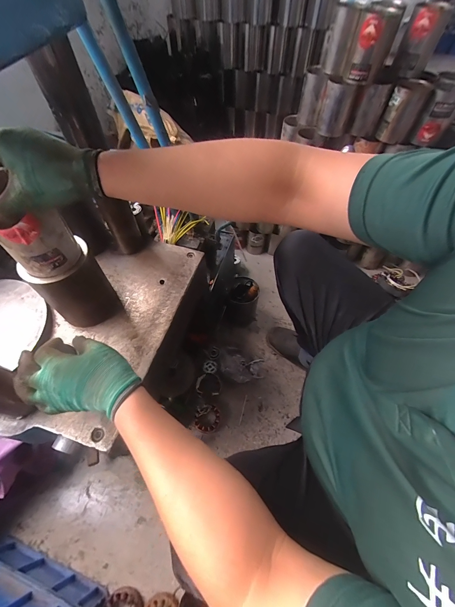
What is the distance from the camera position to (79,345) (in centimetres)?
38.7

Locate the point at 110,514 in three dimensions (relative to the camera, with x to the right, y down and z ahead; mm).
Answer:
(-328, 588, 728)

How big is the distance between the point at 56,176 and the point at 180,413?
28.46 inches

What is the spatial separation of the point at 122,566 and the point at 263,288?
3.173 ft

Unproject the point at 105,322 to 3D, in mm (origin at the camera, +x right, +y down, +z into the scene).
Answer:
(-254, 39, 541)

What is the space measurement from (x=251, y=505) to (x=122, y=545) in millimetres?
643

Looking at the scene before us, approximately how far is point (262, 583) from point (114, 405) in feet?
0.793

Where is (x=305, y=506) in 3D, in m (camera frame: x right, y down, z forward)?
(0.114, 0.298, 0.383)

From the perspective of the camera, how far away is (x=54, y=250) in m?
0.393

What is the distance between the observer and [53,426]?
0.440 metres

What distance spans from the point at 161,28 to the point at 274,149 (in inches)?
61.36

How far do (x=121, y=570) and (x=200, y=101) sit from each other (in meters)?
1.828

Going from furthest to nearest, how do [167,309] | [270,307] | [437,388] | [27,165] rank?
1. [270,307]
2. [167,309]
3. [27,165]
4. [437,388]

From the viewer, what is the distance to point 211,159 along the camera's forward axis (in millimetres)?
303

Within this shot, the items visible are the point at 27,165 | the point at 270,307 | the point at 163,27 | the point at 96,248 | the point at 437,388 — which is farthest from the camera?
the point at 163,27

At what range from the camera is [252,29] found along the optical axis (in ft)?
3.977

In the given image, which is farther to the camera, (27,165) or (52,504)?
(52,504)

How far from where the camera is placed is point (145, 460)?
1.032ft

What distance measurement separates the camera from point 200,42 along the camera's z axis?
1.263m

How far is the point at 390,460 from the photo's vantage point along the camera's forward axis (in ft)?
0.744

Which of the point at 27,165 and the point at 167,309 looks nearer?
the point at 27,165

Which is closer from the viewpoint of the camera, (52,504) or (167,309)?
(167,309)

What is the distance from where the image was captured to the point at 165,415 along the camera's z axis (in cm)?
35.7
